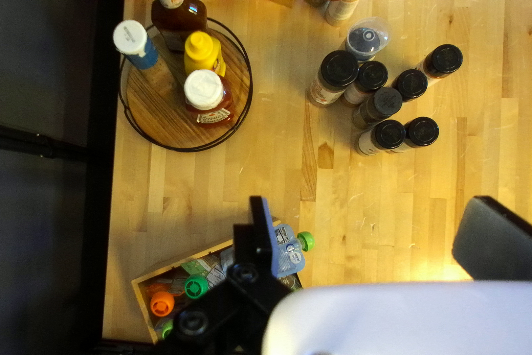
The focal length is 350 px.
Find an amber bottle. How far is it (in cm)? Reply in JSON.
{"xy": [179, 15], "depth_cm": 49.5}
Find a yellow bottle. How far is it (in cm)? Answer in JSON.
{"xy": [203, 48], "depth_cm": 48.3}
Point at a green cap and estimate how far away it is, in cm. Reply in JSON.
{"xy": [196, 284], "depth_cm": 48.0}
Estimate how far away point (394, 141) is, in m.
0.513
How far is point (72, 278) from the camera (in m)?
0.814
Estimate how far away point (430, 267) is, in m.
0.605
